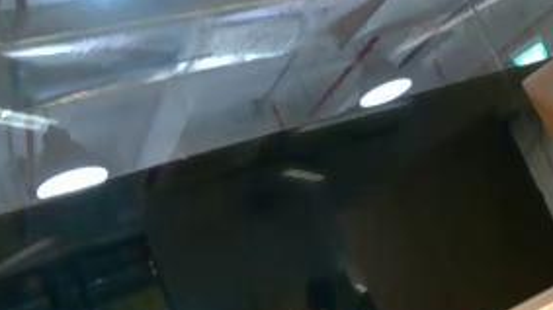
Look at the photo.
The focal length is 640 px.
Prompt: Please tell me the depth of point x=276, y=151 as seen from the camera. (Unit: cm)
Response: 108.0 cm

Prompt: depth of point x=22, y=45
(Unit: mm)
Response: 2659 mm

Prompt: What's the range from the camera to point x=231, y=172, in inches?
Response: 40.9 in

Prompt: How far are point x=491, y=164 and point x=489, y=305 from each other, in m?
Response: 0.284 m

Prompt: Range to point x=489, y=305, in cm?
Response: 109.2 cm

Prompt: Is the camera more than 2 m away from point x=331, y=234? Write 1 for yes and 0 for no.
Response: 0

